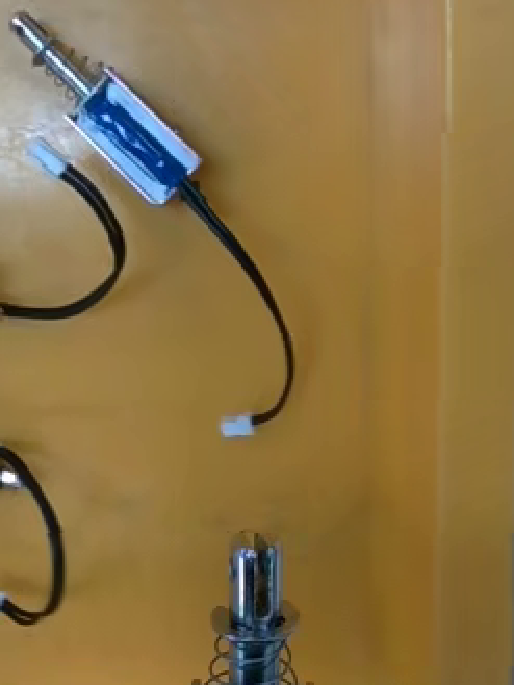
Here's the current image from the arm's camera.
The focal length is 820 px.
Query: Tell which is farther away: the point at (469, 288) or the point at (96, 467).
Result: The point at (96, 467)
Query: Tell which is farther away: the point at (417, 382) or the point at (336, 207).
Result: The point at (336, 207)
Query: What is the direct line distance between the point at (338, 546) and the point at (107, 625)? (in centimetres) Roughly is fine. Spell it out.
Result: Seven centimetres
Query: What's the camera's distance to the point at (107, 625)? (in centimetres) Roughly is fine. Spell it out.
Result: Twenty-three centimetres
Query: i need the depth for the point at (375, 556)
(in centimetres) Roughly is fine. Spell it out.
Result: Twenty-three centimetres
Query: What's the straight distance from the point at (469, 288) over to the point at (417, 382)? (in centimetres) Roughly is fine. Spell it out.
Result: Three centimetres
